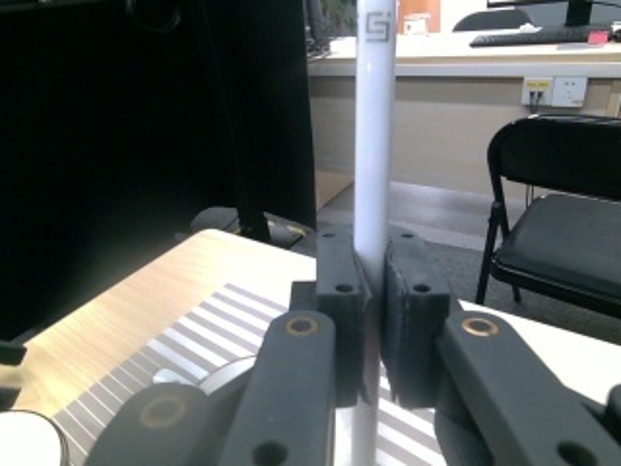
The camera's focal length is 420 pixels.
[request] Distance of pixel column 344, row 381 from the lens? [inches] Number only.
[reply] 3.2
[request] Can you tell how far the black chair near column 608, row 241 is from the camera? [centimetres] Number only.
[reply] 89.8
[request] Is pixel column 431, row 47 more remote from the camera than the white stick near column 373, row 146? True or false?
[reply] True
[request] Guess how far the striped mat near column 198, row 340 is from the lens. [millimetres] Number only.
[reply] 503
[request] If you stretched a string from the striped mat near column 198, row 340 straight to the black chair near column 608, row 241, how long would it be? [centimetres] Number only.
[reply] 88.8
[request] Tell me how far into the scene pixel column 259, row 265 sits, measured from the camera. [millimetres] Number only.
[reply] 625
